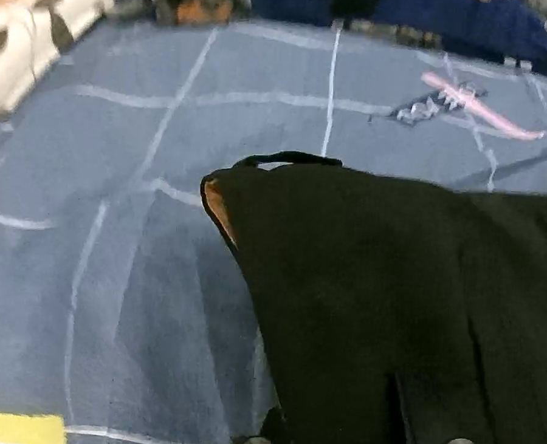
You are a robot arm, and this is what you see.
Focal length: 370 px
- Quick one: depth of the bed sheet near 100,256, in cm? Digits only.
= 17.0
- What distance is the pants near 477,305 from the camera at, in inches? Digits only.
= 5.9
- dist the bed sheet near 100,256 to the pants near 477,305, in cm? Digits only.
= 18.2
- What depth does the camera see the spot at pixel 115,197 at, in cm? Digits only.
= 19.3
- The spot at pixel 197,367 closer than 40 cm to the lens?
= yes
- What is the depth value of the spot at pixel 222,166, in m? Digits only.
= 0.229
